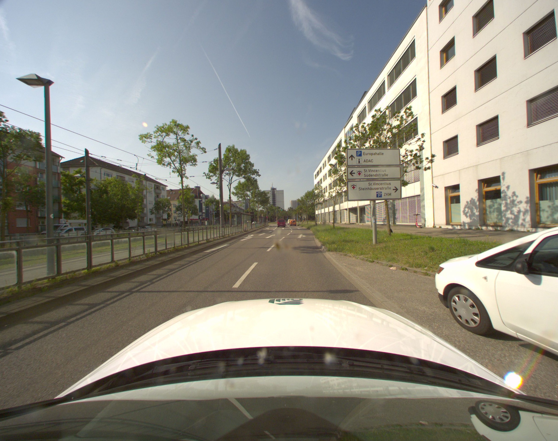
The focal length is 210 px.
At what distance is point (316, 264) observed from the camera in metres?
7.44

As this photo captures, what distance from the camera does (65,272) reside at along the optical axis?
4835 mm

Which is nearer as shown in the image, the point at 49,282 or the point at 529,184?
the point at 49,282

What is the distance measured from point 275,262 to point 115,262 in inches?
196

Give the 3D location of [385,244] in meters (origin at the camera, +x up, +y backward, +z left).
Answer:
(-1.14, -9.46, -4.66)

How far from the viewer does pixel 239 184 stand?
36.3 meters

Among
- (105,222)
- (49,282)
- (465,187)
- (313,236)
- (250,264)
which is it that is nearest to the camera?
(49,282)

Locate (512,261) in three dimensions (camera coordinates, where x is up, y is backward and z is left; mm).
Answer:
(-404, -2028, -2230)

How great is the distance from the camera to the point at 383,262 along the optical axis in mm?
6864

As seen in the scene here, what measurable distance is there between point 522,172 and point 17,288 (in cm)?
1918

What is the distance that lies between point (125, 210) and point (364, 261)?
44.8m

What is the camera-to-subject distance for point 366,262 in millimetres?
7289

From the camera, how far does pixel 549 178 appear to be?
33.2ft

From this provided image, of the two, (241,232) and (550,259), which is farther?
(241,232)

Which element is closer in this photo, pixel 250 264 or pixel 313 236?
pixel 250 264

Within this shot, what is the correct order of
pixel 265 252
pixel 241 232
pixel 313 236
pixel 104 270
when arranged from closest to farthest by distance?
pixel 104 270
pixel 265 252
pixel 313 236
pixel 241 232

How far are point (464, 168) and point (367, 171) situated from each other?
9788 mm

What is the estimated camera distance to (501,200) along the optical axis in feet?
39.3

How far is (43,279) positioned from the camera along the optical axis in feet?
14.5

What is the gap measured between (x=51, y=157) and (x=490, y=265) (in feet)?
26.9

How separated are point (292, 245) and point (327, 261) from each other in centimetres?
542

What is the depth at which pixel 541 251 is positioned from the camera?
7.41 ft

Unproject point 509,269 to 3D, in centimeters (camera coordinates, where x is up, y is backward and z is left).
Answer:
(-50, -209, -226)
